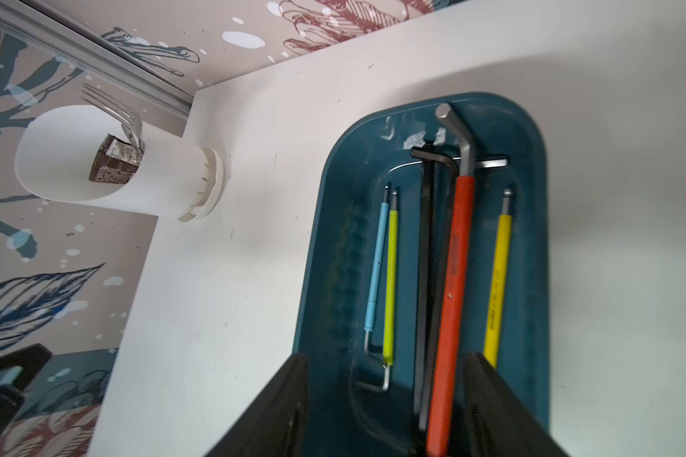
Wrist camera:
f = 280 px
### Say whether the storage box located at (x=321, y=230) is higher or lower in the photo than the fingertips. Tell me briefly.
The storage box located at (x=321, y=230) is higher in the photo.

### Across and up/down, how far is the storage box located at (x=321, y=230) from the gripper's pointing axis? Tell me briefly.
It's 50 mm left and 23 mm down.

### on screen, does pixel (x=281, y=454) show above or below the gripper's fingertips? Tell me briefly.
In the photo, pixel (x=281, y=454) is below the gripper's fingertips.

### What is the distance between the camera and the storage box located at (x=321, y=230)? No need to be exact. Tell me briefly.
Somewhere near 219 mm.

